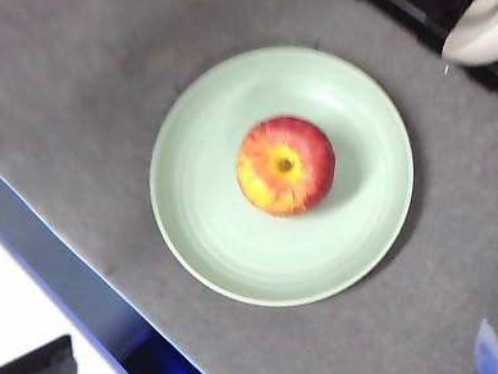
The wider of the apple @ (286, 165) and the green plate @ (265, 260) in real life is the green plate.
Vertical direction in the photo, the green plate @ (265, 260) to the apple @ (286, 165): up.
